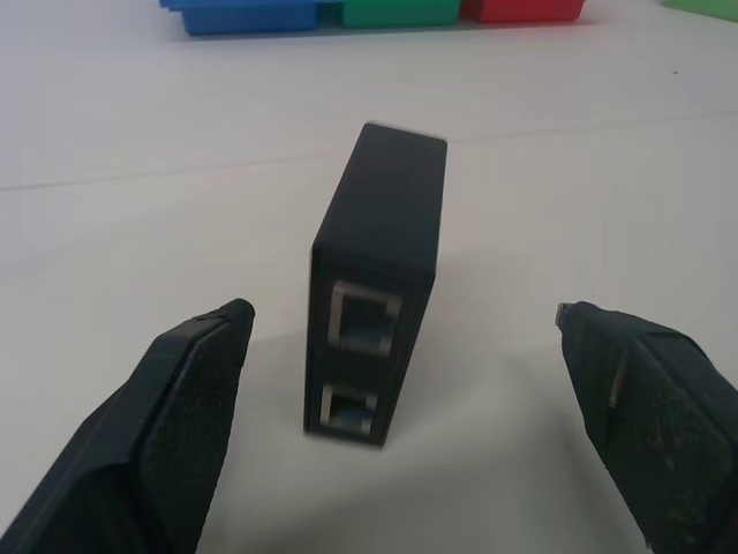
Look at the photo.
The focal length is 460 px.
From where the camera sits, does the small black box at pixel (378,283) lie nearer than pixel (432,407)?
Yes
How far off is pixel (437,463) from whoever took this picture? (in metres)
Around 0.101 m.
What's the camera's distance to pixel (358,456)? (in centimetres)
That's 10.2 cm.
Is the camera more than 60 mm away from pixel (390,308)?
Yes
